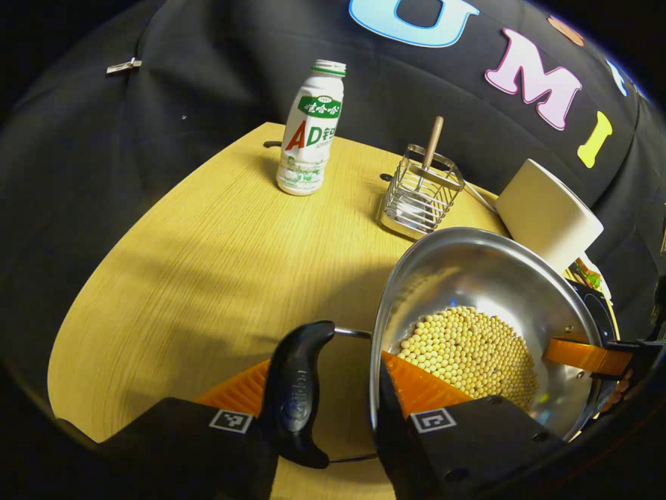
In camera coordinates, pixel 465,250 has a depth of 0.194 m.
In camera coordinates, pixel 540,296 has a depth of 0.192 m.
In camera coordinates, pixel 391,119 has a depth of 0.545 m.
In camera coordinates, pixel 250,361 has a depth of 0.154 m.
In camera coordinates, pixel 354,271 has a depth of 0.244 m.
